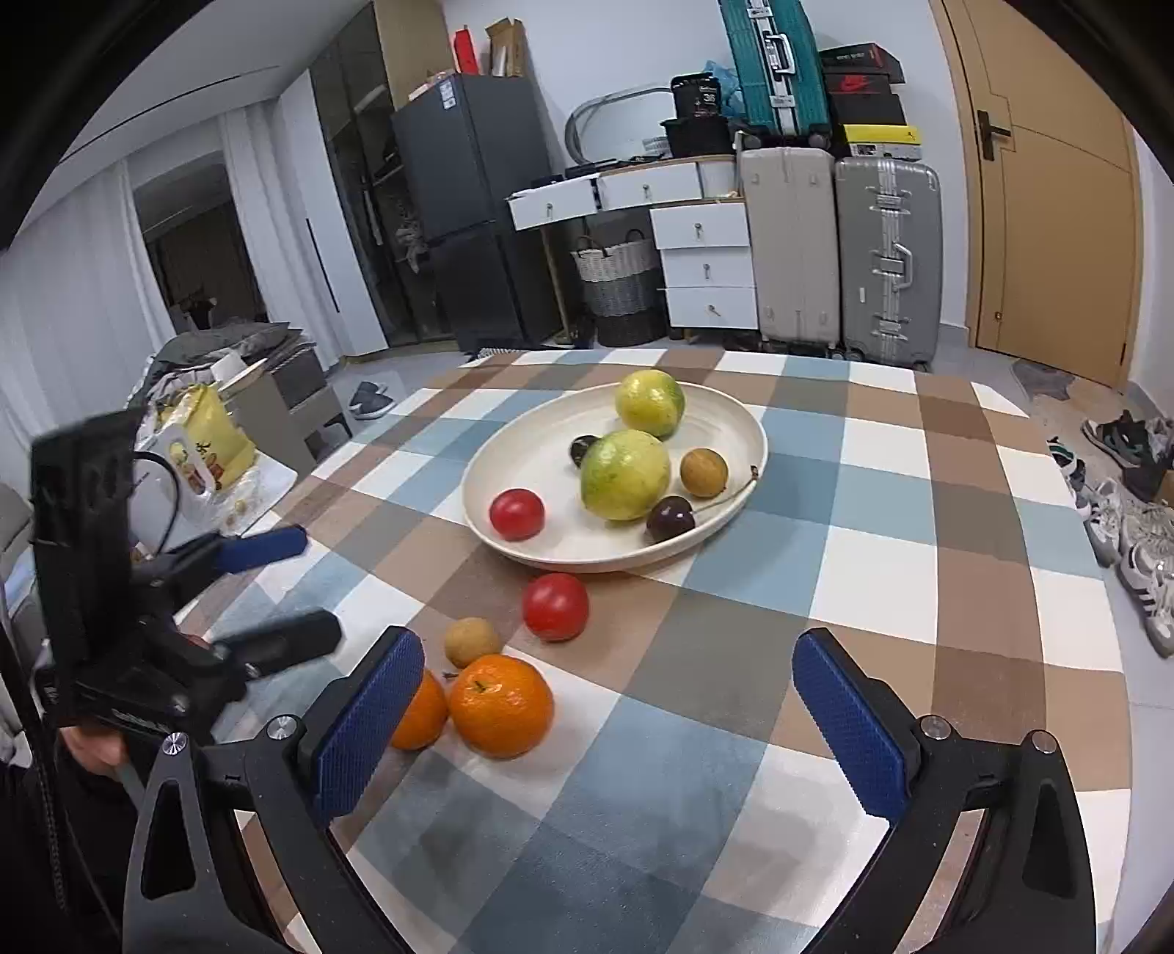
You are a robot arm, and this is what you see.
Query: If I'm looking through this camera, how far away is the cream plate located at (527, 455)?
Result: 33.7 cm.
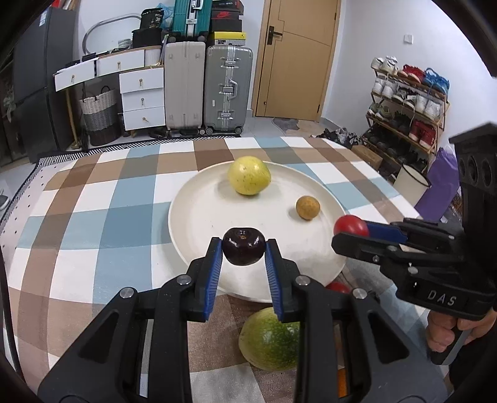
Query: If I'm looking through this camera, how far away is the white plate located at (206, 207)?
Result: 22.1 cm.
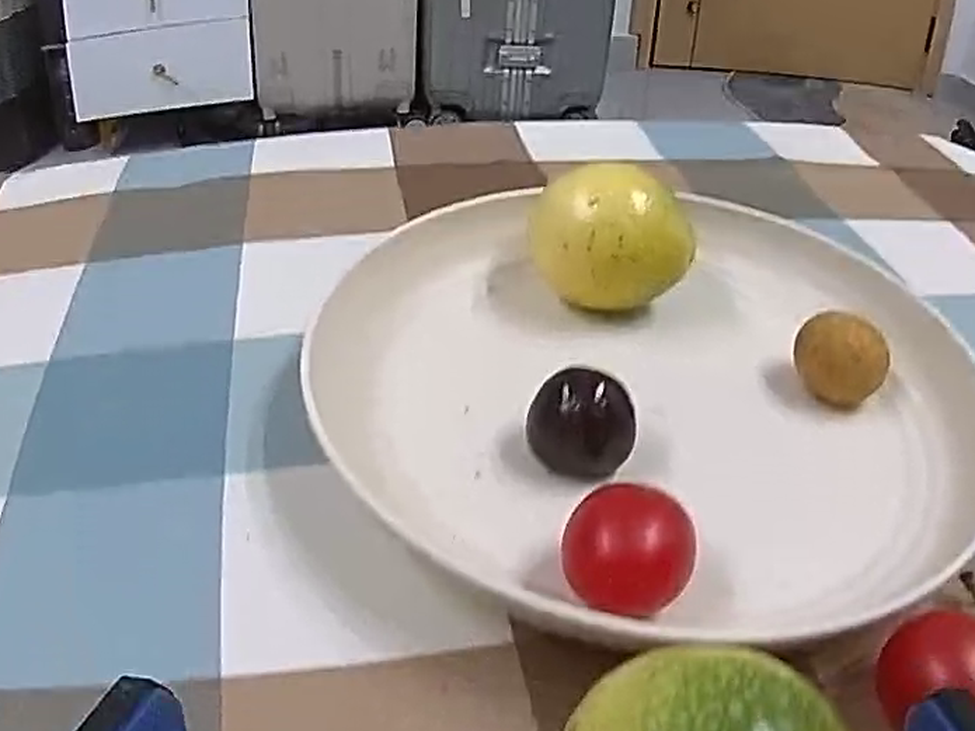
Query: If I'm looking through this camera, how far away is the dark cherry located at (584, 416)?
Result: 21.1 cm.
